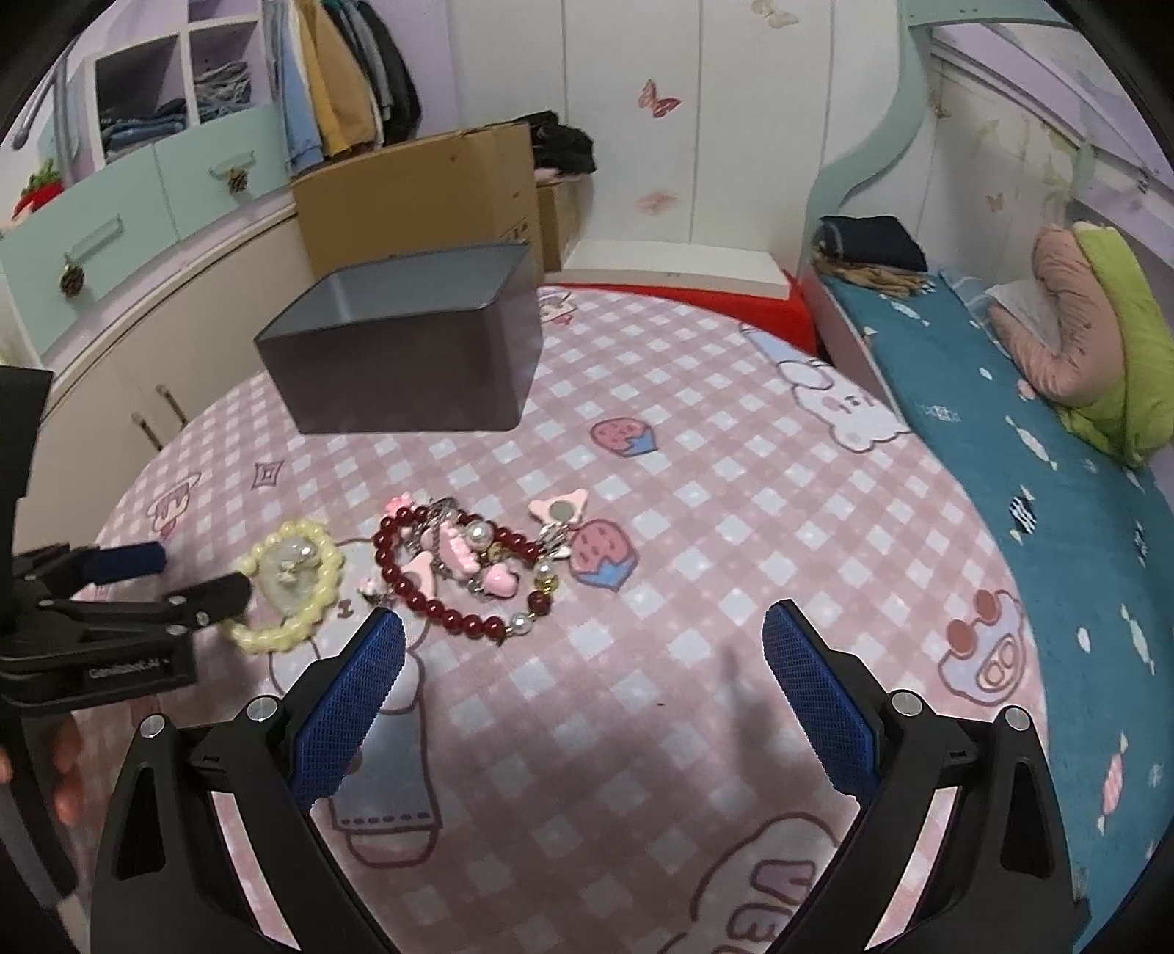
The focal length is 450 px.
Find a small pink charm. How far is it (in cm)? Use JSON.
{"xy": [564, 508], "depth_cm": 18.5}
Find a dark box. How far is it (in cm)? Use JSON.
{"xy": [430, 339], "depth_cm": 18.6}
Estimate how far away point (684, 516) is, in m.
0.184
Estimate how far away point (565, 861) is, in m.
0.100
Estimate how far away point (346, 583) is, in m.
0.170
